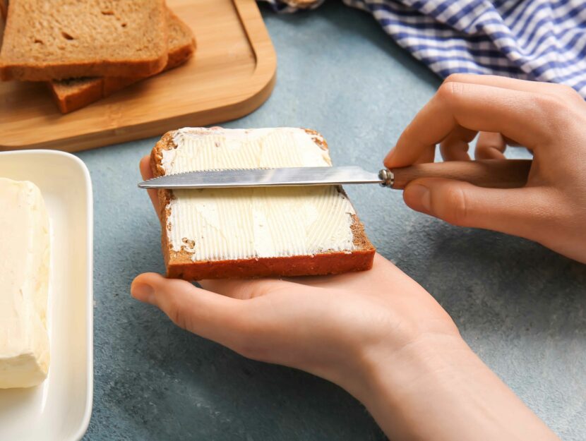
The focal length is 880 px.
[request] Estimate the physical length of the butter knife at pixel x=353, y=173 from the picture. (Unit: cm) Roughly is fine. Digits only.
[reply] 21
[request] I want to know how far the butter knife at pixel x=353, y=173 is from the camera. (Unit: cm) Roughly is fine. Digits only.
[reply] 46
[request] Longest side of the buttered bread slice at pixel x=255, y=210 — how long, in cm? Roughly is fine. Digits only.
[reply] 12
